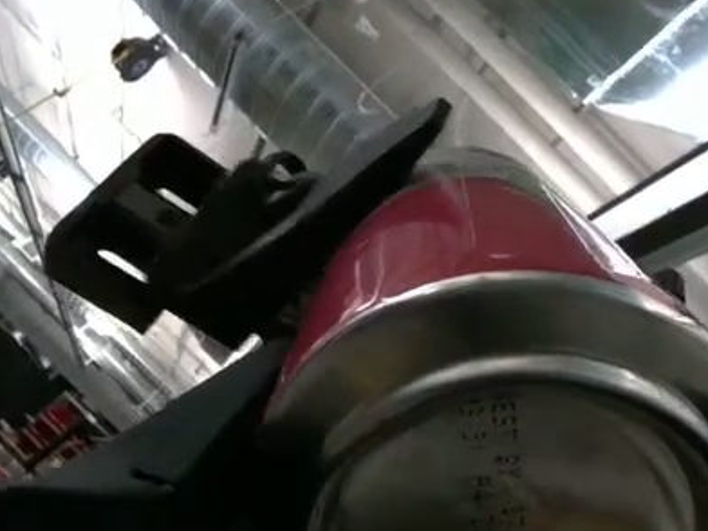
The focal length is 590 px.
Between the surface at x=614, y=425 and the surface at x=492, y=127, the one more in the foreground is the surface at x=614, y=425.
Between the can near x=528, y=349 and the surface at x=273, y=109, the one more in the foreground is the can near x=528, y=349.
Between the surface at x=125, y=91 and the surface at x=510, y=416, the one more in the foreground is the surface at x=510, y=416.
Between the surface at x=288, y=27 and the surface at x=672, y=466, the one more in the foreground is the surface at x=672, y=466.
